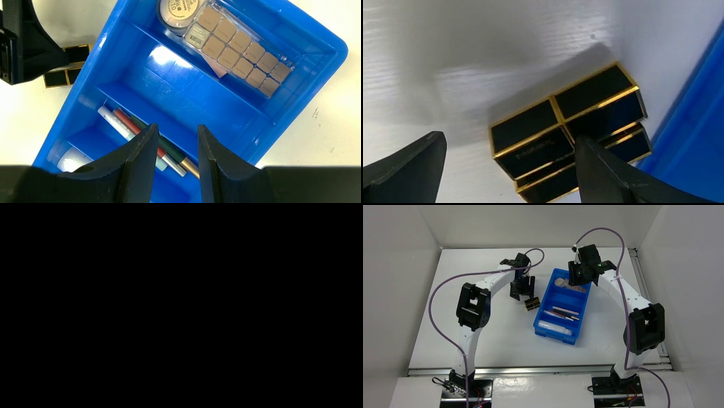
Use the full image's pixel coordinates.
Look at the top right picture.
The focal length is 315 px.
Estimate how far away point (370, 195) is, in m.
0.077
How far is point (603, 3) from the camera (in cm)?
13.2
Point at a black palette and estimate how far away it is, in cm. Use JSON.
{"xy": [564, 135], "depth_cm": 14.7}
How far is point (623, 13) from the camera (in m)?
0.136
